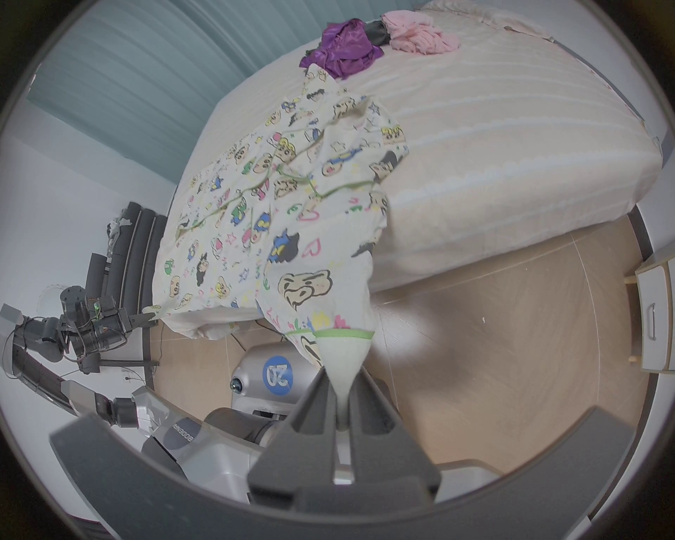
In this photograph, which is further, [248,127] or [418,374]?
[418,374]

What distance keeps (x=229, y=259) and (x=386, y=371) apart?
54.7 cm

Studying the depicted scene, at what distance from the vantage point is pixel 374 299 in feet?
1.978

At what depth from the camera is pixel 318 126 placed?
0.896 feet

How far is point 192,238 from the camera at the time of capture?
355mm

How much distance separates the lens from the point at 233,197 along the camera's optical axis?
31.7 centimetres

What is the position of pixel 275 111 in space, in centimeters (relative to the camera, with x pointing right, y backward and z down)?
(-15.8, -36.3, -40.8)

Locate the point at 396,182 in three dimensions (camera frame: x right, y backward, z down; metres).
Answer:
(0.070, -0.197, -0.103)

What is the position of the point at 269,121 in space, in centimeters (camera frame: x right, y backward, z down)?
(-17.0, -36.0, -37.1)

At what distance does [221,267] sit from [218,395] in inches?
37.95

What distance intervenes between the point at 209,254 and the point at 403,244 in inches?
13.48

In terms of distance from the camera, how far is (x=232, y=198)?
1.039ft

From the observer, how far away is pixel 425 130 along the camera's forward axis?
0.645 ft

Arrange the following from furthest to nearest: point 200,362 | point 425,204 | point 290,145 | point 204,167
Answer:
point 200,362 > point 204,167 > point 290,145 > point 425,204

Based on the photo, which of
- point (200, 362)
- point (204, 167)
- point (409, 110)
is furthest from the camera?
point (200, 362)

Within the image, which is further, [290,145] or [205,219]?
[205,219]

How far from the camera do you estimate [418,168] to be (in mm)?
190

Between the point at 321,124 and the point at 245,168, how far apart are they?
178 mm

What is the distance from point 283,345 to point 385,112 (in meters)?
0.535

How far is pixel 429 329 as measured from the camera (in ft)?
1.685

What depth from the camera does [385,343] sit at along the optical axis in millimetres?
558

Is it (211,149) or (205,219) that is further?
(211,149)

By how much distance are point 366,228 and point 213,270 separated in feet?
0.973
